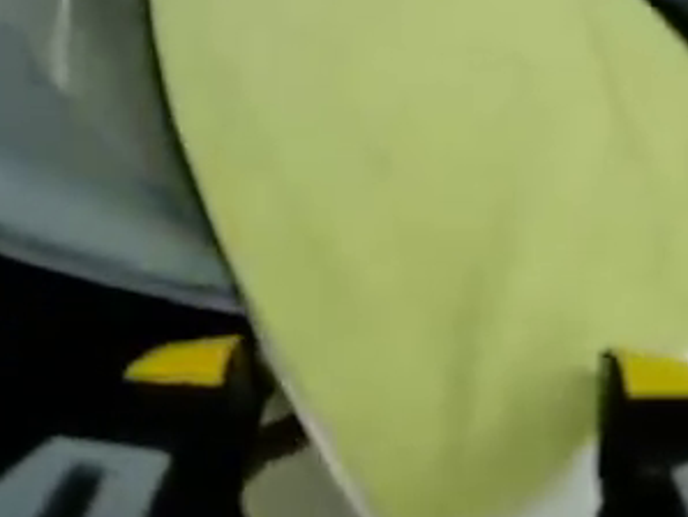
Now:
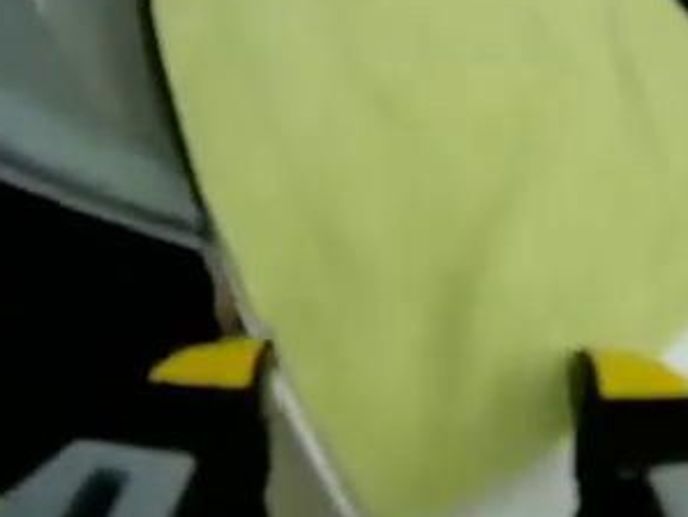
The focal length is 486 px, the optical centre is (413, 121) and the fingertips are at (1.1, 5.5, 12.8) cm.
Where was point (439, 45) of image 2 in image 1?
[434, 98]
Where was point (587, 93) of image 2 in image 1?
[580, 127]
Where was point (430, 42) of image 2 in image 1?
[425, 97]
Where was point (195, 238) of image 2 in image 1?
[228, 300]
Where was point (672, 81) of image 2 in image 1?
[666, 101]
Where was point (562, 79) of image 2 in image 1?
[554, 117]
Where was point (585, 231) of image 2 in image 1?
[588, 255]
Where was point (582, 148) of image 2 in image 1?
[579, 180]
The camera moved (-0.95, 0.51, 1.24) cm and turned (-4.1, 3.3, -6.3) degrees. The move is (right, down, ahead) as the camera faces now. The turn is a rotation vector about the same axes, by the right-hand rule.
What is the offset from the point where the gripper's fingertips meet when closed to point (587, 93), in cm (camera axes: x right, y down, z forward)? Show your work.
Match in image 1: (580, 127)
Lens distortion: small
Without the rotation = (580, 127) rotated by (4.1, -3.3, 6.3) degrees = (550, 109)
Shift in x = 550 - 587 = -37 px
Pixels from centre = 550 - 413 = 137 px
Depth = (focal length * move right - pixels from centre * move ahead) / shift = (486 * (-0.95) - 137 * 1.24) / (-37) = (-461.7 - 169.88) / (-37) = -631.58 / (-37) = 17.1 cm
Right of the camera ~ 6.4 cm
Down from the camera ~ -1.0 cm
Offset = (right, down, depth) - fingertips = (6.4, -1.0, 17.1) - (1.1, 5.5, 12.8) = (5.3, -6.5, 4.3) cm
Would closing now pinch that exact spot? no
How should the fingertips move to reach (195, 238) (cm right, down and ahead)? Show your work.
Match in image 1: (228, 300)
Lens distortion: large, but it mostly cancels out here
Without the rotation = (228, 300) rotated by (4.1, -3.3, 6.3) degrees = (183, 243)
Shift in x = 183 - 195 = -12 px
Pixels from centre = 183 - 413 = -230 px
Depth = (focal length * move right - pixels from centre * move ahead) / shift = (486 * (-0.95) - (-230) * 1.24) / (-12) = (-461.7 - (-285.2)) / (-12) = -176.5 / (-12) = 14.7 cm
Right of the camera ~ -7.3 cm
Down from the camera ~ 3.9 cm
Offset = (right, down, depth) - fingertips = (-7.3, 3.9, 14.7) - (1.1, 5.5, 12.8) = (-8.4, -1.6, 1.9) cm
Would closing now pinch that exact spot? no
